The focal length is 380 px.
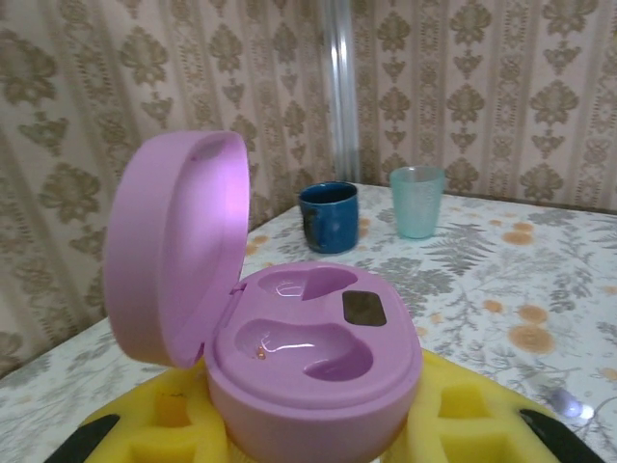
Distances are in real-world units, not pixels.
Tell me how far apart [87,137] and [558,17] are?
0.69 meters

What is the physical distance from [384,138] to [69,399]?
0.70m

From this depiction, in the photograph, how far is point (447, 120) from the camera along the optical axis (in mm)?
720

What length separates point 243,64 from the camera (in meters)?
0.61

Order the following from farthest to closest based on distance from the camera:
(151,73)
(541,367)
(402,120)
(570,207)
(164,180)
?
1. (402,120)
2. (570,207)
3. (151,73)
4. (541,367)
5. (164,180)

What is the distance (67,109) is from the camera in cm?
42.1

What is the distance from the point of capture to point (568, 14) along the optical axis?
0.56 m

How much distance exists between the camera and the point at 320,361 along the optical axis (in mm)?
70

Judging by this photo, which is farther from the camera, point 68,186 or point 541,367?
point 68,186

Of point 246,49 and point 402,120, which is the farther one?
point 402,120

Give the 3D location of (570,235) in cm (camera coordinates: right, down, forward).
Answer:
(37.1, 0.5, 53.3)

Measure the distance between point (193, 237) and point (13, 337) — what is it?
1.539ft

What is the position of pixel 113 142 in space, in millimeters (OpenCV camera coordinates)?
(-249, -113, 468)

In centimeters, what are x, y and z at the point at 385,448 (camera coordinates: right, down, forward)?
(1.2, 3.5, 6.1)

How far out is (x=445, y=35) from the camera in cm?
66.2

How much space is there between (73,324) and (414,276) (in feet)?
1.43

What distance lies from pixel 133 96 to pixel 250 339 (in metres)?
0.50

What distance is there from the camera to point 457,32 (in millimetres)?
649

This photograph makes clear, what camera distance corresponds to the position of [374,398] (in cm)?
5.5

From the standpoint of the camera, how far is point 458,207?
0.66m

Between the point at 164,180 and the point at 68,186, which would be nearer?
the point at 164,180

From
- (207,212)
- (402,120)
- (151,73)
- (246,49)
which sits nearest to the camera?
(207,212)
